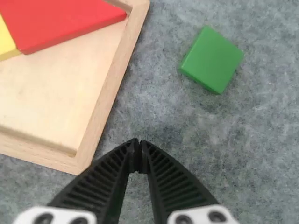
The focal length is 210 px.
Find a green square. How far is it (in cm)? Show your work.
Position in the image: (212, 59)
Edges: (190, 46), (233, 73)
Span in pixels = sqrt((233 - 190)**2 + (73 - 46)**2) = 51 px
Real span ~ 3.6 cm
Distance = focal length * real span / span in pixels = 210 * 3.6 / 51 = 14.8 cm
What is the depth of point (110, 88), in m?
0.138
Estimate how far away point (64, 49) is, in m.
0.135
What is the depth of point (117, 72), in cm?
13.8
